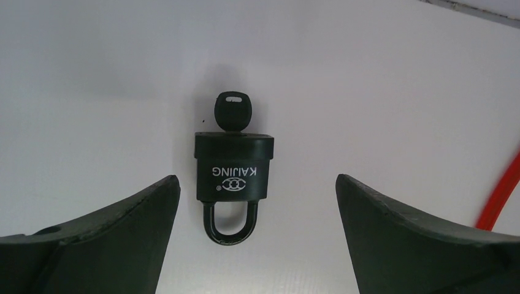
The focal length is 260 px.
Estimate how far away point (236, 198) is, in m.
0.19
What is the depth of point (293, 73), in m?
0.21
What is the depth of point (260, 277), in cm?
22.9
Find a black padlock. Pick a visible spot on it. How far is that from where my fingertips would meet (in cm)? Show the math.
Where the fingertips would meet: at (257, 179), depth ≈ 14.9 cm
Black padlock: at (233, 153), depth ≈ 18.2 cm
Forward = object depth - fingertip depth = 18.2 - 14.9 = 3.3 cm
Right of the fingertips ≈ -1.7 cm
Down from the fingertips ≈ -1.4 cm
Total distance = √(forward² + right² + down²) = √(3.3² + (-1.7)² + (-1.4)²) = 4.0 cm
